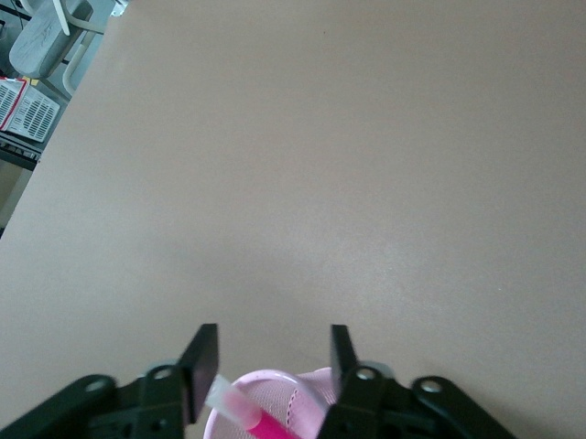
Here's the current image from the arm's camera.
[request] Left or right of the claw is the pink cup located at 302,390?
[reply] right
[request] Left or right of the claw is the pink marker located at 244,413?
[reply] left
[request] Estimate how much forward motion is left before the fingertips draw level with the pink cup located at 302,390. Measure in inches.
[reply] 1.3 in
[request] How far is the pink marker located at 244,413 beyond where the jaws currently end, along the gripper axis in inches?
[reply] 1.0 in
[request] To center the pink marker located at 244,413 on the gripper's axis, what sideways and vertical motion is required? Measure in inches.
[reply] left: 0.7 in / down: 1.7 in
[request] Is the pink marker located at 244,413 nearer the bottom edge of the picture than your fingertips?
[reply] yes
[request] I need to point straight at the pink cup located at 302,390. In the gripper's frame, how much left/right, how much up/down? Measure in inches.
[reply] right: 0.6 in / down: 1.4 in
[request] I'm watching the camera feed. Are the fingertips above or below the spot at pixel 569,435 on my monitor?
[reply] above
